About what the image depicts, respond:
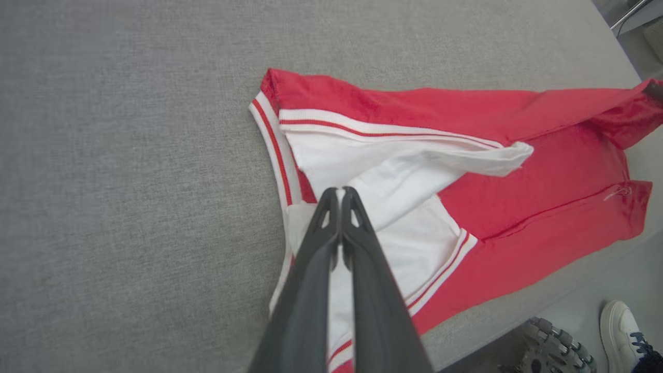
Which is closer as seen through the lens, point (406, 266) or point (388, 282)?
point (388, 282)

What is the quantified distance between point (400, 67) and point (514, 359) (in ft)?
1.76

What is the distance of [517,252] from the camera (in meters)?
0.22

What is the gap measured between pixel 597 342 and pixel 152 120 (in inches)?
46.29

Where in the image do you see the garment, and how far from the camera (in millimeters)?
(518, 207), 235 millimeters

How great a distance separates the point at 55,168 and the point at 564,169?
43.5 cm

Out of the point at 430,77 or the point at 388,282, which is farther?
the point at 430,77

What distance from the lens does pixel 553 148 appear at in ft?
0.87

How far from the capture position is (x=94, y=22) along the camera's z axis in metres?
0.17

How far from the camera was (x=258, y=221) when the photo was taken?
0.553 ft

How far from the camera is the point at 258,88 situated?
0.19 m

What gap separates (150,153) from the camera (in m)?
0.16

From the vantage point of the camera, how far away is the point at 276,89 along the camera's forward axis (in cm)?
18.2

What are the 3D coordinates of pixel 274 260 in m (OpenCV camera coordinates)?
(-0.037, 0.055, 0.167)

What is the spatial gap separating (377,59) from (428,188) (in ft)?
0.41

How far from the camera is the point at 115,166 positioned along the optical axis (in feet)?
0.50

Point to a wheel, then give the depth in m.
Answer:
[554, 347], 0.422 m

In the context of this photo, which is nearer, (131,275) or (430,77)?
(131,275)

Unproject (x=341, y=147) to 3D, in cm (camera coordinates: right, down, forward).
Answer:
(0.8, -2.2, 18.1)
